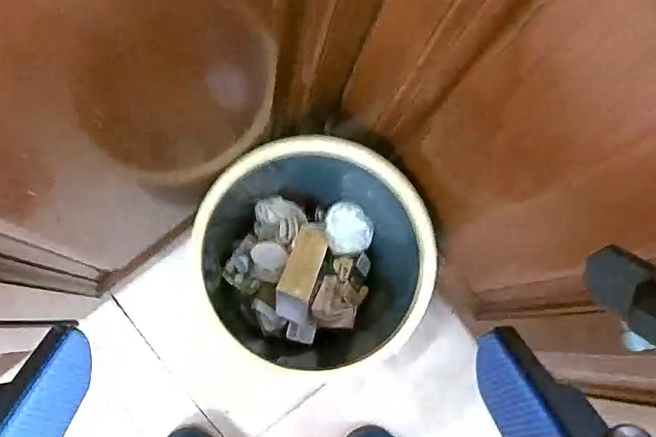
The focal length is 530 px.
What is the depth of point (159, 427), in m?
0.681
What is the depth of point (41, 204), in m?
0.310
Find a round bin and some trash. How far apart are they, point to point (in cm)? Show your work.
Round bin: pixel (302, 168), depth ≈ 56.4 cm
Trash: pixel (350, 229), depth ≈ 60.8 cm
Offset in the image plane ≈ 9.0 cm
Depth offset = 60.8 - 56.4 = 4.4 cm
Distance = sqrt(offset in the image plane^2 + depth offset^2) = sqrt(9.0^2 + 4.4^2) = 10.0 cm
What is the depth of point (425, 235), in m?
0.502
